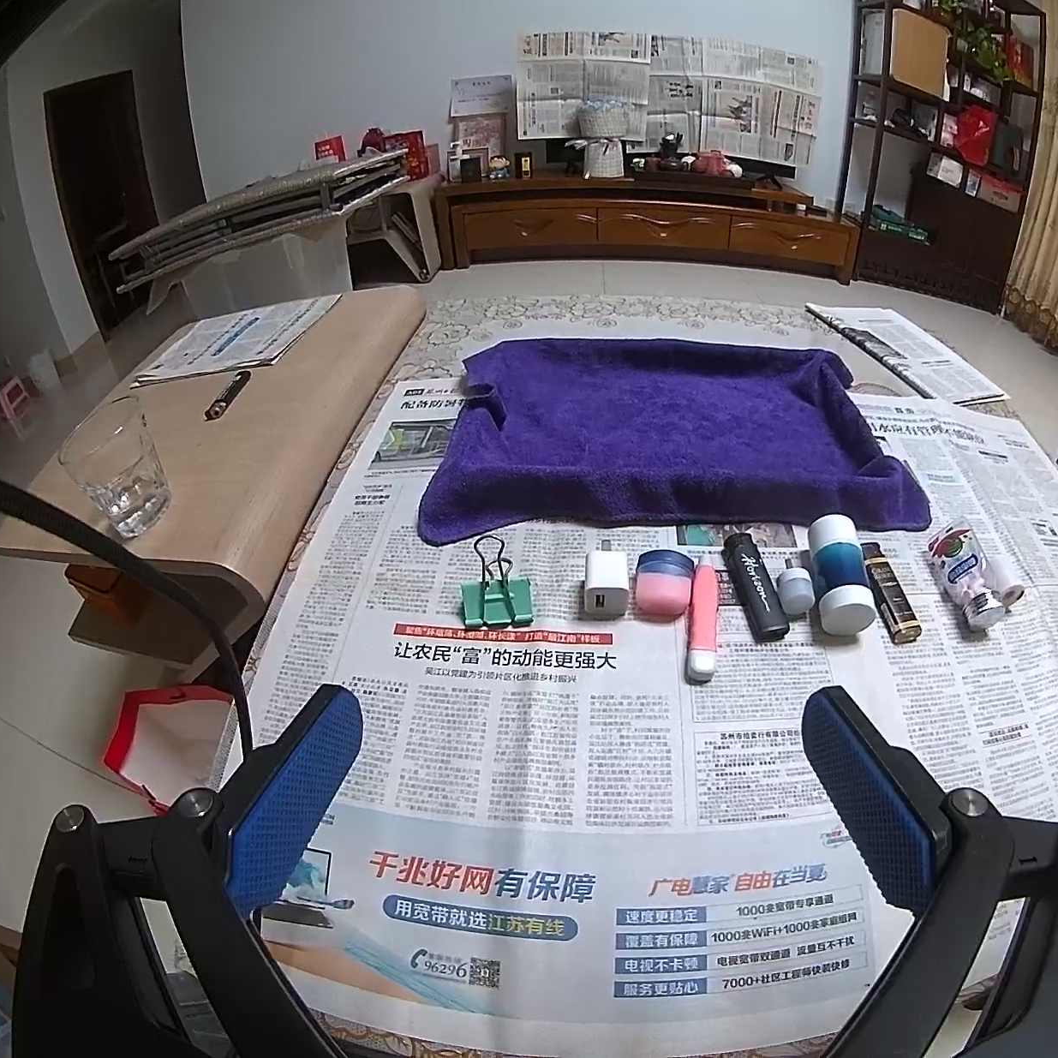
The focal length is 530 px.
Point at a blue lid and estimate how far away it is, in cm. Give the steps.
Location: (660, 560)
Endpoints: (638, 559), (695, 565)
Apparent span = √((695 - 638)² + (565 - 559)²) = 57 px
Real span ≈ 3.6 cm
Distance = focal length × real span / apparent span = 530 × 3.6 / 57 = 33.5 cm
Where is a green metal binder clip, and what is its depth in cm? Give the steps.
Location: (499, 600)
Endpoints: (461, 583), (526, 578)
Apparent span = √((526 - 461)² + (583 - 578)²) = 65 px
Real span ≈ 3.9 cm
Distance = focal length × real span / apparent span = 530 × 3.9 / 65 = 31.8 cm
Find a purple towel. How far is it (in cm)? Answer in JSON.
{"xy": [570, 429], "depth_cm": 44.0}
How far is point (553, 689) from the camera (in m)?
0.285
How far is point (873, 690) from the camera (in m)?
0.275
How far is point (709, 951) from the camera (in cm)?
18.5
